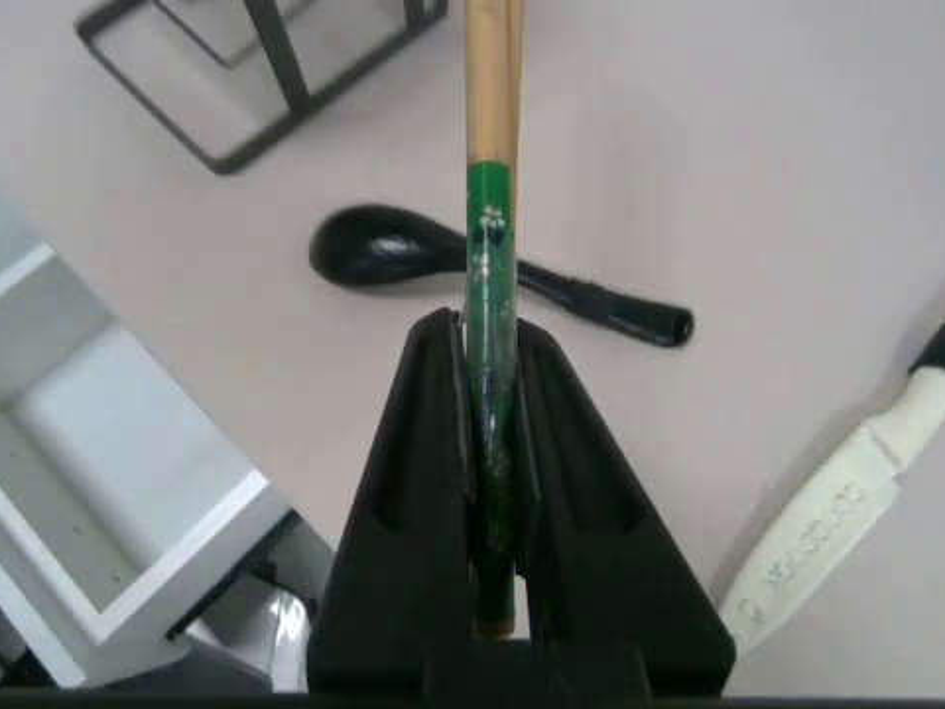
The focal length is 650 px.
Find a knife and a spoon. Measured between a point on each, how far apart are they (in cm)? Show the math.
Knife: pixel (843, 499), depth ≈ 28.8 cm
Spoon: pixel (380, 245), depth ≈ 30.2 cm
Offset across the image ≈ 23.7 cm
Depth offset = 30.2 - 28.8 = 1.4 cm
Straight-line distance = √(offset across the image² + depth offset²) = √(23.7² + 1.4²) = 23.7 cm
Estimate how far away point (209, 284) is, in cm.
30.8
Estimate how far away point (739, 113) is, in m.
0.39
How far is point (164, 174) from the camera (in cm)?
32.9
